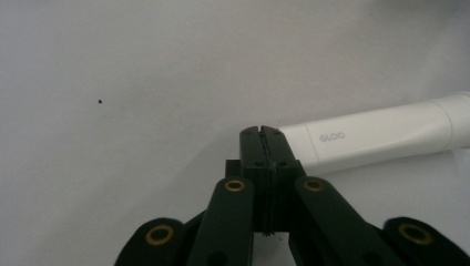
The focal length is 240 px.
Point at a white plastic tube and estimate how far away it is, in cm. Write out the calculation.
Pixel: (338, 143)
Opposite edges: (375, 111), (384, 160)
Size in pixels = sqrt((384 - 375)^2 + (160 - 111)^2) = 50 px
Real size ≈ 1.9 cm
Distance from the camera = focal length * real size / size in pixels = 240 * 1.9 / 50 = 9.1 cm
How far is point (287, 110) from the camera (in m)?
0.125
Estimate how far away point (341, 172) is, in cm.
10.1
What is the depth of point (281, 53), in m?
0.144
